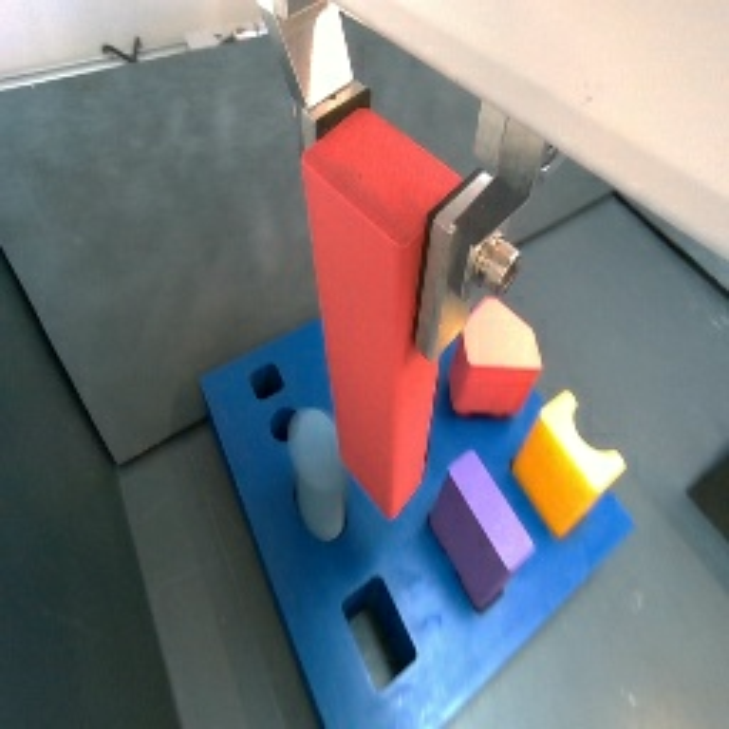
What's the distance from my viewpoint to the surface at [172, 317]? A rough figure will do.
From where the picture was taken, the surface at [172, 317] is about 35 cm away.
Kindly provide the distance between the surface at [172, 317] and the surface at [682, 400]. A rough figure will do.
The surface at [172, 317] and the surface at [682, 400] are 48 cm apart.
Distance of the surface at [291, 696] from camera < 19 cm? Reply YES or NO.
NO
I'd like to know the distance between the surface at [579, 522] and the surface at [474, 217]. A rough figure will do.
The vector from the surface at [579, 522] to the surface at [474, 217] has a length of 26 cm.
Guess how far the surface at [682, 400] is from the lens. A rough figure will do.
The distance from the camera to the surface at [682, 400] is 43 cm.
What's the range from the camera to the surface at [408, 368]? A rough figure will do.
The estimated depth of the surface at [408, 368] from the camera is 15 cm.
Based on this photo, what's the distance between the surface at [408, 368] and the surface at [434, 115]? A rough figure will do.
The distance separating the surface at [408, 368] and the surface at [434, 115] is roughly 36 cm.
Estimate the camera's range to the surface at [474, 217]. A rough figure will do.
The range from the camera to the surface at [474, 217] is 11 cm.
